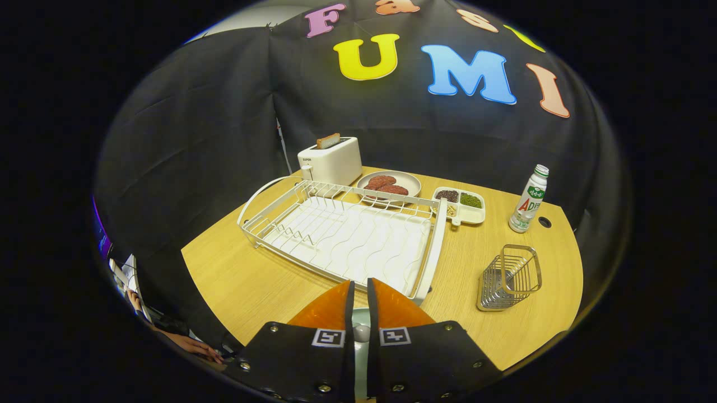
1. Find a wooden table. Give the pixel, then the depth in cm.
(246, 280), 29.9 cm
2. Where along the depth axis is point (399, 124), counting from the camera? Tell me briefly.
From the lens, point (399, 124) is about 65.4 cm away.
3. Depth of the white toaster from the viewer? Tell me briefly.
Measured from the camera, the white toaster is 47.7 cm away.
